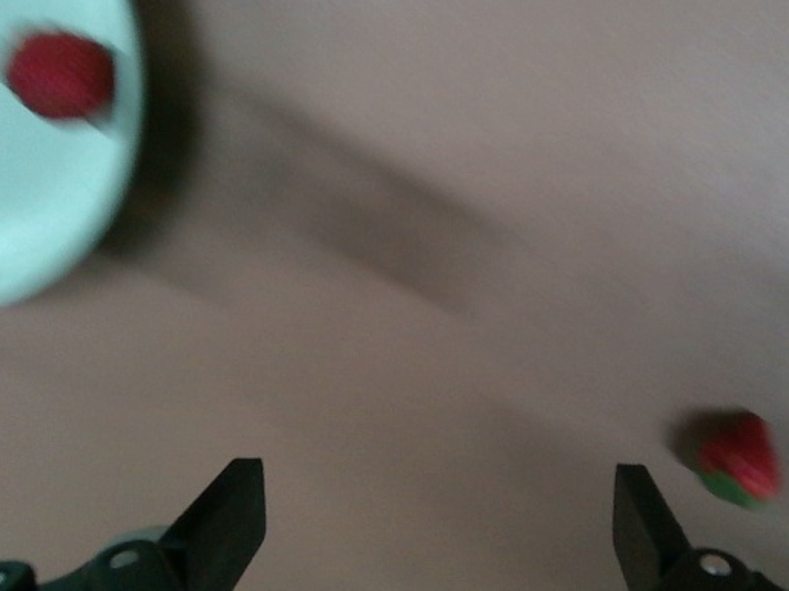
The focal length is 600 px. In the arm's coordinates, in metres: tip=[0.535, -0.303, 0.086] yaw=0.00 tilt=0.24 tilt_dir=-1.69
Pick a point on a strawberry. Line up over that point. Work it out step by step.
Strawberry: at (62, 72)
Spot straight below the gripper: (458, 351)
Error right in the image ≈ -0.121 m
Error up in the image ≈ 0.115 m
Image right, in the arm's axes = (cos(yaw), sin(yaw)) = (cos(0.00), sin(0.00)) = (1.000, 0.000)
Image up, in the arm's axes = (-sin(yaw), cos(yaw)) = (0.000, 1.000)
Move = error right * image right + error up * image up = -0.121 * (1.000, 0.000) + 0.115 * (0.000, 1.000) = (-0.121, 0.115) m
Goal = tip + move = (0.535, -0.303) + (-0.121, 0.115) = (0.414, -0.188) m
Distance to move = sqrt((-0.121)^2 + 0.115^2) = 0.167 m
Already lined up (within 0.02 m)? 0.167 >= 0.02, so no
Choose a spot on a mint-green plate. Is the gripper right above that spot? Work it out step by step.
Mint-green plate: at (54, 177)
Spot straight below the gripper: (458, 351)
Error right in the image ≈ -0.147 m
Error up in the image ≈ 0.079 m
Image right, in the arm's axes = (cos(yaw), sin(yaw)) = (cos(0.00), sin(0.00)) = (1.000, 0.000)
Image up, in the arm's axes = (-sin(yaw), cos(yaw)) = (0.000, 1.000)
Move = error right * image right + error up * image up = -0.147 * (1.000, 0.000) + 0.079 * (0.000, 1.000) = (-0.147, 0.079) m
Goal = tip + move = (0.535, -0.303) + (-0.147, 0.079) = (0.388, -0.224) m
Distance to move = sqrt((-0.147)^2 + 0.079^2) = 0.167 m
Lined up (within 0.02 m)? 0.167 >= 0.02, so no
